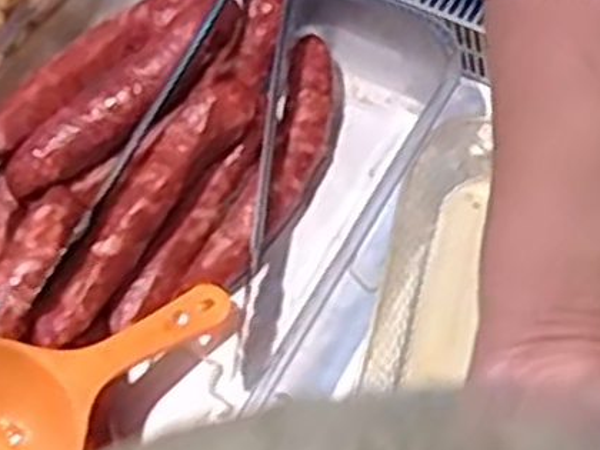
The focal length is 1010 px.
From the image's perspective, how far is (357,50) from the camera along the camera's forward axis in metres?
0.72

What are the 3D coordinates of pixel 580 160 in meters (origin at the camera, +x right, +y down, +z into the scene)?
(0.104, -0.024, 0.365)

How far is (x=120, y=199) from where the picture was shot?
63.8 cm

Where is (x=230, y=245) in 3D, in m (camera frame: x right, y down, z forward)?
(-0.041, 0.013, 0.652)

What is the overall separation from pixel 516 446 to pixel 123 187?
16.22 inches

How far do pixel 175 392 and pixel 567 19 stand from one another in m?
0.38

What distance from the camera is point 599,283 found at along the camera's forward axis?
0.37 m

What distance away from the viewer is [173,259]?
656 millimetres

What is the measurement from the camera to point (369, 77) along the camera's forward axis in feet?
2.37

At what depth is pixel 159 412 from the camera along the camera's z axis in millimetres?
641

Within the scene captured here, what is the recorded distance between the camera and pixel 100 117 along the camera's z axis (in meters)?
0.68

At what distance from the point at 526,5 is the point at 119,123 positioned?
0.38m

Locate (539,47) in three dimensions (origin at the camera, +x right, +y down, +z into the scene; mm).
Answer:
(87, -65, 363)

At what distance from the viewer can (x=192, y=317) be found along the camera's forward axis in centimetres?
63.6

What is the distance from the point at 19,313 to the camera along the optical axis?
2.068 feet

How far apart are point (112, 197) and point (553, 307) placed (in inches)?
13.15

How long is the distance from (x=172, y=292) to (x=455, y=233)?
18.1 centimetres
